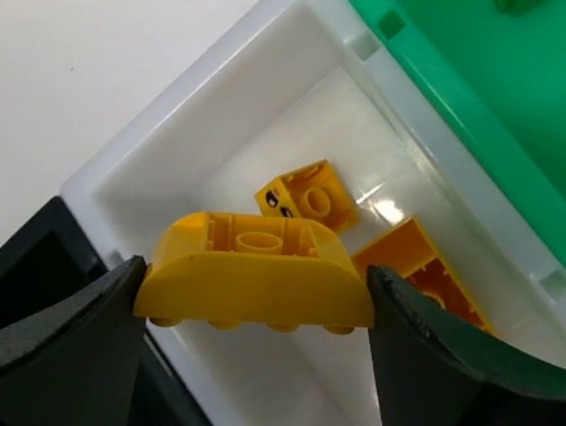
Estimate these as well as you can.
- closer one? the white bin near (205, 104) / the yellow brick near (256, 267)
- The yellow brick.
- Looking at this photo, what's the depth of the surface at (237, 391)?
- About 18.5 cm.
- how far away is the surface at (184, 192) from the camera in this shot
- About 24.4 cm.
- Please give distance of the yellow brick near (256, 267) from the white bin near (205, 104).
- About 8.8 cm.
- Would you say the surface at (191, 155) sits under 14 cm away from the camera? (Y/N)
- N.
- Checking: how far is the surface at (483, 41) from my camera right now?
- About 21.6 cm.
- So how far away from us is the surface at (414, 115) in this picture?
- About 15.3 cm.
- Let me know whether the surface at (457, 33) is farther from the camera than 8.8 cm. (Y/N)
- Y.
